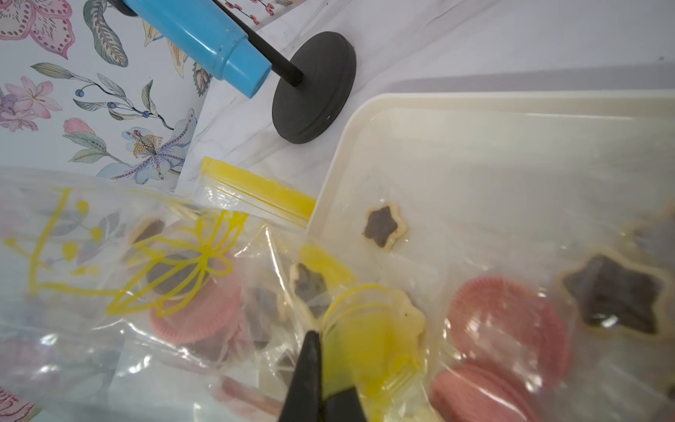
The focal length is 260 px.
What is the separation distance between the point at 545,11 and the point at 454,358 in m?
0.174

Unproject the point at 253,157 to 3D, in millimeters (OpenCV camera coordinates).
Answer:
(-109, -64, 327)

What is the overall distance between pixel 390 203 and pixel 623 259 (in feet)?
0.328

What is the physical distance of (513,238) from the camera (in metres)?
0.129

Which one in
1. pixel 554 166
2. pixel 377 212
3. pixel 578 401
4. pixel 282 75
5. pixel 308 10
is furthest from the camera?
pixel 308 10

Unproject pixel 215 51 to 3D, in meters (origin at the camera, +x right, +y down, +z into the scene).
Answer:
(-0.068, -0.082, 0.138)

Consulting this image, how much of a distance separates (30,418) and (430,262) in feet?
2.663

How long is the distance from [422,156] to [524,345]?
10.0 centimetres

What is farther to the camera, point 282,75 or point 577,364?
point 282,75

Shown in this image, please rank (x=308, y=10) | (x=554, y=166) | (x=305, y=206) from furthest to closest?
(x=308, y=10), (x=305, y=206), (x=554, y=166)

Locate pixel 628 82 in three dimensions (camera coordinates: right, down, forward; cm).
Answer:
(12.3, -5.1, 12.1)

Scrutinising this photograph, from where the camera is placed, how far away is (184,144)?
0.568m

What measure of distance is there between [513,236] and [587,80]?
0.248 ft

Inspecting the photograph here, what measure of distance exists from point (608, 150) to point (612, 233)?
32mm

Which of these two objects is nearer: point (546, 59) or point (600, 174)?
point (600, 174)

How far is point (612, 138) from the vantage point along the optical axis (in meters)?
0.114

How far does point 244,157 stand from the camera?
0.344 metres

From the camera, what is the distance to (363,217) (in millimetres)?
186

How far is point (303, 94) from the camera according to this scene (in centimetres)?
25.6

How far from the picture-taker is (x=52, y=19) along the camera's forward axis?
15.32 inches

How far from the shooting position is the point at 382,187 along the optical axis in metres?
0.181

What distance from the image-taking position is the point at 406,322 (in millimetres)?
149

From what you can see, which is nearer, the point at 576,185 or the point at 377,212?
the point at 576,185
